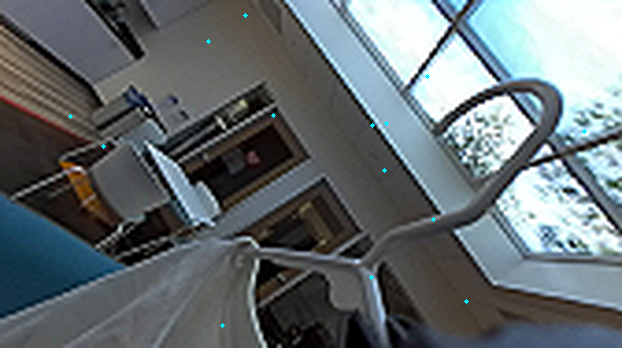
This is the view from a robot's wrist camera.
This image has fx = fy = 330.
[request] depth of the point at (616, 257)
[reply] Around 8.8 feet
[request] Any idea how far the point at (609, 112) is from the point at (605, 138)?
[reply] Around 0.6 feet
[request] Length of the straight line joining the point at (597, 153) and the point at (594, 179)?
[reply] Around 0.8 feet
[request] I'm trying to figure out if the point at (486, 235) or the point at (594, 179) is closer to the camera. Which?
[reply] The point at (594, 179)
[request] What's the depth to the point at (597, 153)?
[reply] Around 8.0 feet
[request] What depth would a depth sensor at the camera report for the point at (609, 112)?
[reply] Around 7.3 feet
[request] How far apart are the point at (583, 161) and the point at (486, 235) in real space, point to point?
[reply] Around 4.8 feet
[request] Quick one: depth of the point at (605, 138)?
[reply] Around 7.5 feet
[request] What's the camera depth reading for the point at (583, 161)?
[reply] Around 8.5 feet
